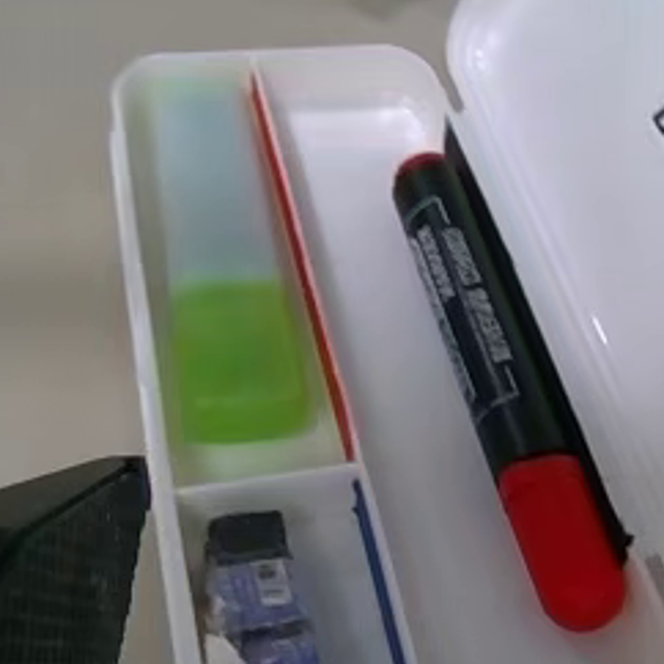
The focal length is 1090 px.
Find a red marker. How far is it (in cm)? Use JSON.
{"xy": [503, 393], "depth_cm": 22.5}
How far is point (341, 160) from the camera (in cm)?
29.2
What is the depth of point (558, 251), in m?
0.24
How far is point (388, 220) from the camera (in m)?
0.28
